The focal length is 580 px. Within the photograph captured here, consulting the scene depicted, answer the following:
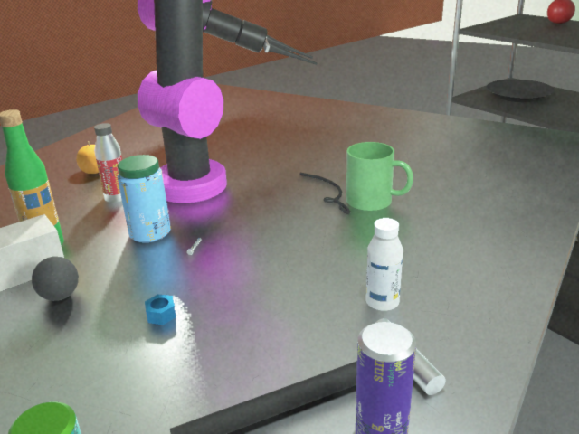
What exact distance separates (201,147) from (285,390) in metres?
0.564

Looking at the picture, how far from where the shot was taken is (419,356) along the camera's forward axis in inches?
26.28

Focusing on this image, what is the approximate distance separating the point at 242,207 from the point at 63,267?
354 millimetres

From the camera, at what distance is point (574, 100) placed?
1.669 m

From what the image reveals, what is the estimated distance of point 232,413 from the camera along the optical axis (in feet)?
1.979

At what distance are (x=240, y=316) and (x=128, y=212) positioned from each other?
28.1cm

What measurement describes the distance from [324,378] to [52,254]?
48.1 cm

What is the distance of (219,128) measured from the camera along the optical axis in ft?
4.653

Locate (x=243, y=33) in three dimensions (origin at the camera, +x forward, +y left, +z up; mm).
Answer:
(1239, 98, 395)

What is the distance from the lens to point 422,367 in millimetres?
654

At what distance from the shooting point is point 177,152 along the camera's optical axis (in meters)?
1.054

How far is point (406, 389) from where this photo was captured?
1.776ft

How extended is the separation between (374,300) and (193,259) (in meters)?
0.297

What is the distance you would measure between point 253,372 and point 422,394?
7.64 inches

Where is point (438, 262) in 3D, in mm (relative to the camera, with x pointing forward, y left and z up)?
(879, -223, -69)

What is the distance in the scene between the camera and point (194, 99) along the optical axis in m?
0.997

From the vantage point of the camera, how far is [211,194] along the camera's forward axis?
1.083 m

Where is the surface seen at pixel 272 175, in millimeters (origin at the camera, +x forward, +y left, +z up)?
(1169, 34, 83)
